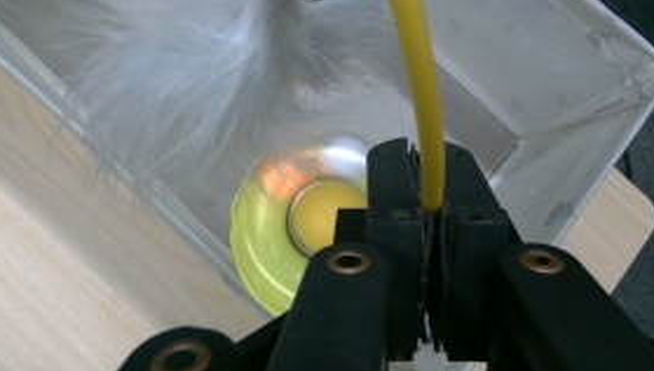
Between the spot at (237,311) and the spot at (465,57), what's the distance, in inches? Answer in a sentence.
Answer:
The estimated distance from the spot at (465,57) to the spot at (237,311) is 12.1 in.
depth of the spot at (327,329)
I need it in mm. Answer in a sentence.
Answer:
The camera is separated from the spot at (327,329) by 62 mm.
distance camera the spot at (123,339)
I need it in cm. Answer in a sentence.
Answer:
The distance between the lens and the spot at (123,339) is 43.9 cm.
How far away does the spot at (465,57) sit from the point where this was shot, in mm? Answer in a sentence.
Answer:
In camera coordinates, the spot at (465,57) has a depth of 467 mm.
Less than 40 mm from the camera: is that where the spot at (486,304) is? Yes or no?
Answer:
No
